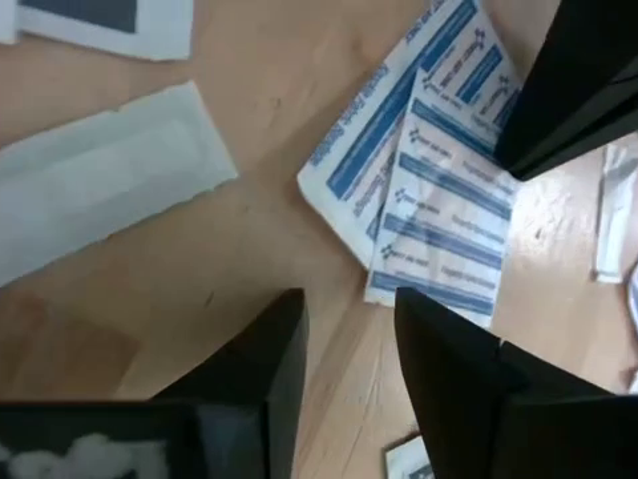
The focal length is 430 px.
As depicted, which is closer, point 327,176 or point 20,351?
point 20,351

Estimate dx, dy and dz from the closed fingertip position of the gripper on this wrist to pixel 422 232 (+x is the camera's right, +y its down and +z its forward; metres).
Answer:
(0.019, -0.020, 0.015)

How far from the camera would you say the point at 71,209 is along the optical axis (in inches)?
3.06

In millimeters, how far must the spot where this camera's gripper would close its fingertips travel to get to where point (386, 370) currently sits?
24

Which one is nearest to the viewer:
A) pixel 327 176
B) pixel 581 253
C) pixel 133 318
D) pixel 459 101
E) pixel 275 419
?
pixel 275 419

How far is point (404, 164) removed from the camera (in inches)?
4.67

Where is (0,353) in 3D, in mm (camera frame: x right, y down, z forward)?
(-55, 20, 74)

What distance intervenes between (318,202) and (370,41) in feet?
0.143

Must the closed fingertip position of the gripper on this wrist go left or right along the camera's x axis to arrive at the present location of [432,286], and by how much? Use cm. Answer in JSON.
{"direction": "right", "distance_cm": 2.3}

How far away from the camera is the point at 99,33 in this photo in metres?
0.077

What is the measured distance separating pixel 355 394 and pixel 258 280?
0.044 meters

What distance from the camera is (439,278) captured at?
0.130 m

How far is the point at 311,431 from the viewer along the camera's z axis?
11.0cm

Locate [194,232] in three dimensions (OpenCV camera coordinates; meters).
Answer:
(-0.026, -0.002, 0.090)

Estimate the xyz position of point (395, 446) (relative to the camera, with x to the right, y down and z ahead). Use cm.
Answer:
(2.2, 6.1, 12.7)

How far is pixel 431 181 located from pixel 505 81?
1.81 inches

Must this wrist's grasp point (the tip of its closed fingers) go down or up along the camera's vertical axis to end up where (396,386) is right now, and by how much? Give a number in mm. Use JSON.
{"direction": "down", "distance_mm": 24}

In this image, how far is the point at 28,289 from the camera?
7.5 cm

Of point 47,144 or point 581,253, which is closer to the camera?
point 47,144

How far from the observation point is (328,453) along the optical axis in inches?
4.49

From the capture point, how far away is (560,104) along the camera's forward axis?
11.9 cm

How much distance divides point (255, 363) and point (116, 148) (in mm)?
48

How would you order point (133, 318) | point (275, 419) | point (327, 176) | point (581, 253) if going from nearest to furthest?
point (275, 419), point (133, 318), point (327, 176), point (581, 253)

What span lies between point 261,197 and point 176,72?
0.031m

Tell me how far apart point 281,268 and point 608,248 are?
0.156m

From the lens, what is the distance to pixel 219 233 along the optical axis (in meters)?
0.093
